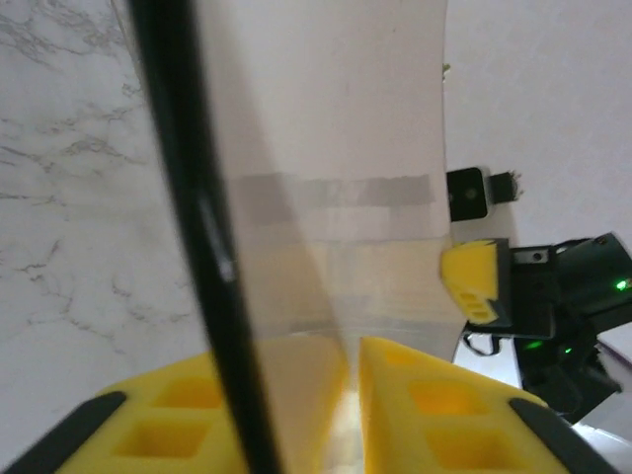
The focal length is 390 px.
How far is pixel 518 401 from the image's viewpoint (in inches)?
2.50

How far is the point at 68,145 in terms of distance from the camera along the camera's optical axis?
256 mm

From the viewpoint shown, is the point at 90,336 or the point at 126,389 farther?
the point at 90,336

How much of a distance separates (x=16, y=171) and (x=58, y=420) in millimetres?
144

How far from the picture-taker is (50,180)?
0.788ft

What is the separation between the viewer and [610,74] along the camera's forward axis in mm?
587

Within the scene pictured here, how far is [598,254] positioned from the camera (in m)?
0.302

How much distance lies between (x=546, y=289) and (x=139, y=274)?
28.3 cm

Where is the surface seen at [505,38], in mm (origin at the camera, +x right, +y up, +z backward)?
(312, 323, -627)

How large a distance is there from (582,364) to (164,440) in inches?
14.85

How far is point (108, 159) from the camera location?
0.281 meters

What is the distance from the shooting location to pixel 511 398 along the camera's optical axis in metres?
0.064

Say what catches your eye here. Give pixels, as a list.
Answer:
- plate (336, 118)

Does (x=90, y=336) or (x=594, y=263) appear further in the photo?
(x=594, y=263)

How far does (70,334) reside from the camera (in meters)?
0.227

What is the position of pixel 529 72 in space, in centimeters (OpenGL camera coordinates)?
(35.2, 26.6, -62.6)

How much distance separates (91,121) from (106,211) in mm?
67
